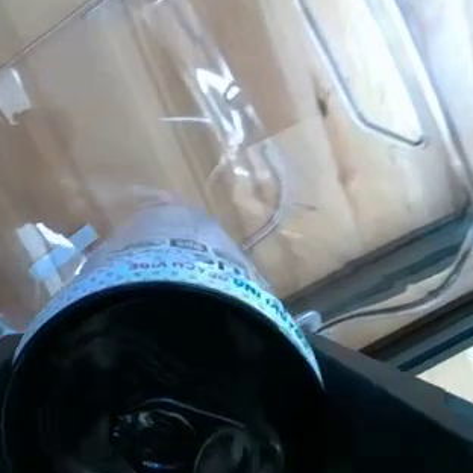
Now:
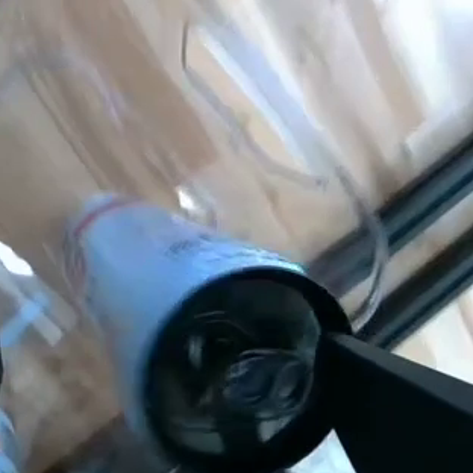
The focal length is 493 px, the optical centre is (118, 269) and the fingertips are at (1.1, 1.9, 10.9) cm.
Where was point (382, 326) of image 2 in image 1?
[416, 343]
